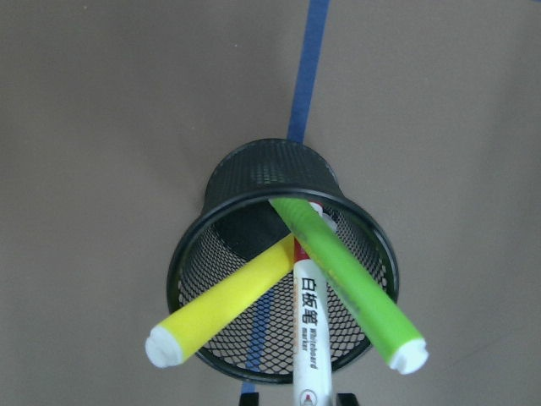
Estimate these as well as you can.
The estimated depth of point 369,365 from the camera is two hundred ninety-one millimetres.
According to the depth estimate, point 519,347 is two hundred eighty-nine millimetres from the camera.
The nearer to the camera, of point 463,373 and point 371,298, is point 371,298.
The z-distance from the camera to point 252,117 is two hundred twenty-two millimetres.
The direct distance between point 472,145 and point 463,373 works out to one hundred seventy-seven millimetres.
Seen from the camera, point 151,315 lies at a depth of two hundred sixty-eight millimetres.
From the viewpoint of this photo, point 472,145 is two hundred thirty-two millimetres away.
